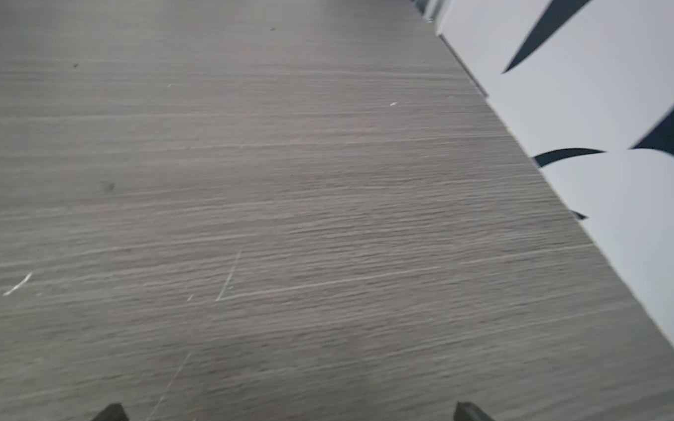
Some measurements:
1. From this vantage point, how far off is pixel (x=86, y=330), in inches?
around 5.0 in
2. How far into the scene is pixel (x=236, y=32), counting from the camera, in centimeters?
around 29.7 cm
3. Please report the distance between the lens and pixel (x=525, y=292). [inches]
around 8.1 in
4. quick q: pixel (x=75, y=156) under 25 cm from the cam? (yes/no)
yes
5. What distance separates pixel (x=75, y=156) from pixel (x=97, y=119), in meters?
around 0.032 m
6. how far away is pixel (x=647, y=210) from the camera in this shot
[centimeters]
around 28.5 cm
